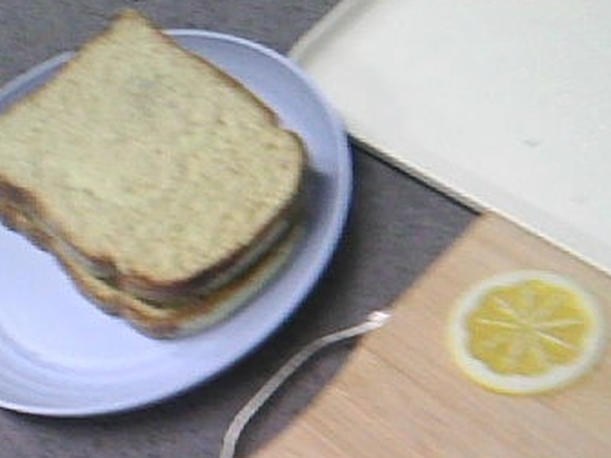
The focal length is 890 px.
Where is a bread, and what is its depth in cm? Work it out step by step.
Position in the image: (144, 162)
Edges: (62, 255), (232, 80)
Apparent size = √((232 − 62)² + (255 − 80)²) = 244 px
Physical size ≈ 11.2 cm
Depth = focal length × physical size / apparent size = 890 × 11.2 / 244 = 40.9 cm
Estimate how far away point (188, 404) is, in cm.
40.2
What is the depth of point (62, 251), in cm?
42.6
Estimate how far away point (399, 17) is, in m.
0.479
